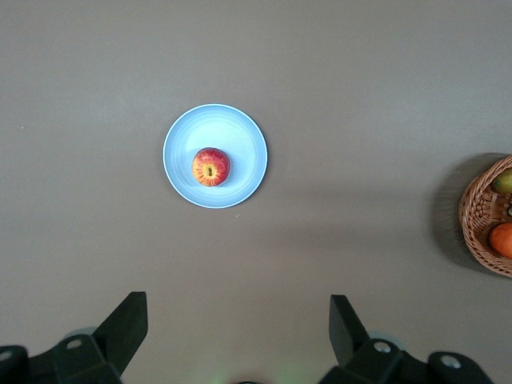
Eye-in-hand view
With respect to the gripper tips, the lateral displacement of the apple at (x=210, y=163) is 8 cm left.
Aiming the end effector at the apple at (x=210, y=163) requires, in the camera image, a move up.
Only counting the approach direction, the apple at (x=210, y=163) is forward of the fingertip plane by 40 cm.
